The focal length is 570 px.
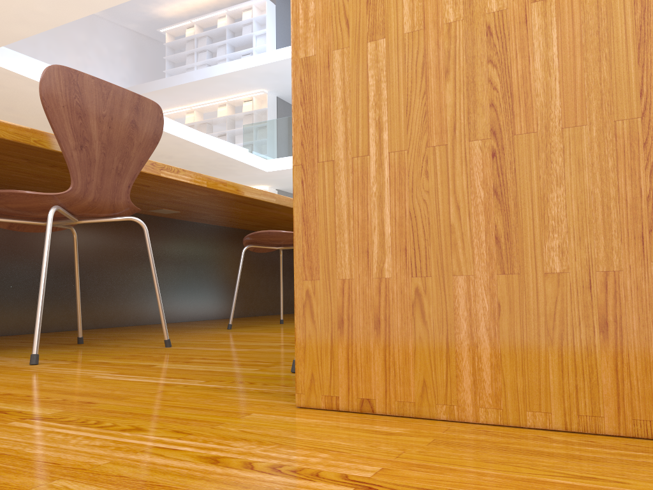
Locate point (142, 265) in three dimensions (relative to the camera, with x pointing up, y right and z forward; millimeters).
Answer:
(-104, -921, 2831)

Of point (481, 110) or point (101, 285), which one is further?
point (101, 285)

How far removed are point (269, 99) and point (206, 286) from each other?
30.2 feet

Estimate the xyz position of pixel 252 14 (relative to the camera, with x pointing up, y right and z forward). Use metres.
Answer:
(4.93, -1.57, 12.09)

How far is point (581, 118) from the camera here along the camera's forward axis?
0.58 m

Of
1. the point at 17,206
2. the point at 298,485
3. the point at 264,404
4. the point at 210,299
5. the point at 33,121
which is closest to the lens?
the point at 298,485

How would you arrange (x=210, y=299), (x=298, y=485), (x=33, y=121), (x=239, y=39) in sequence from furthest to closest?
(x=239, y=39)
(x=33, y=121)
(x=210, y=299)
(x=298, y=485)

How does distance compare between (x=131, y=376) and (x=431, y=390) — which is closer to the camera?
(x=431, y=390)

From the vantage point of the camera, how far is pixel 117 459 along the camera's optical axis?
0.50 m

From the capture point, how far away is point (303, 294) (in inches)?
28.5

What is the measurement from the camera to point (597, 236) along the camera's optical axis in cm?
57

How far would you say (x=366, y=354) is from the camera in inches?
26.6

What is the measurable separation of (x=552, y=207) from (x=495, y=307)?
12 centimetres

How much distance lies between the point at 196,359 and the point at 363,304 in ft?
2.32

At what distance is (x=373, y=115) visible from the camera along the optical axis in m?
0.69

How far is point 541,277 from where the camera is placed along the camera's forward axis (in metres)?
0.59

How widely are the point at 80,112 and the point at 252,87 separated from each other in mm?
10617

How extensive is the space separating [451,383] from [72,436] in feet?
1.34

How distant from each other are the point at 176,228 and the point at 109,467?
2676 mm

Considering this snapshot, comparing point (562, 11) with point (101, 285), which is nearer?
point (562, 11)

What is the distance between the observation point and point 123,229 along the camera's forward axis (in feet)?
8.97

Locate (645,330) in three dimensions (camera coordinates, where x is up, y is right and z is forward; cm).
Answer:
(-8, 31, 54)

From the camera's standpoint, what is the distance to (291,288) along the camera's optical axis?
409cm
